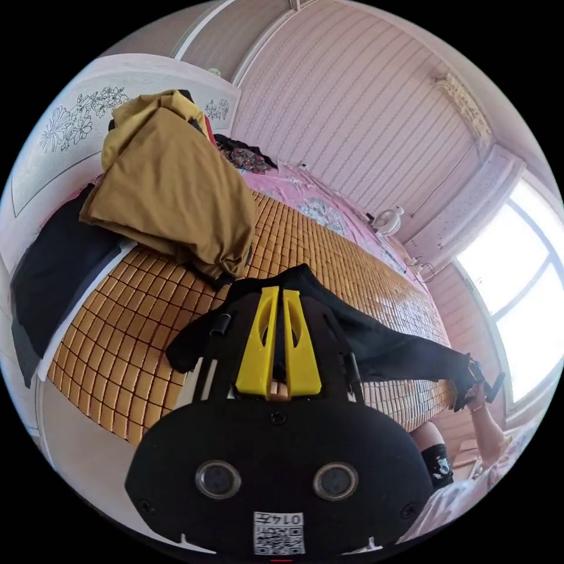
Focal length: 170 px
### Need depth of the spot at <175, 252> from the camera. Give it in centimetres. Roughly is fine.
25

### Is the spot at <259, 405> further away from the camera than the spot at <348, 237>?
nope

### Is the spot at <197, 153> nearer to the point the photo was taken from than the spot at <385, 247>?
yep

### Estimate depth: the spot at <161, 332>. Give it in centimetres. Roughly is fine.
21

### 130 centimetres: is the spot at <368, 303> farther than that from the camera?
nope

